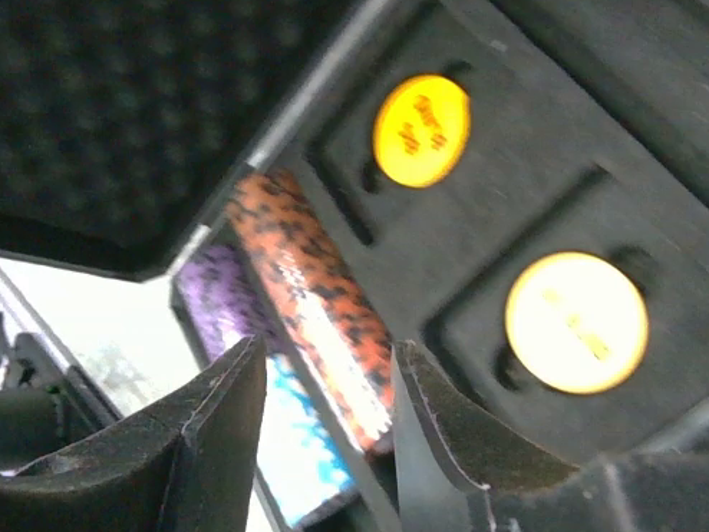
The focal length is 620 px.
Grasp planning: width of the yellow disc at (x=577, y=309) (inches)? Tell me briefly. Answer: 2.0 inches, roughly.
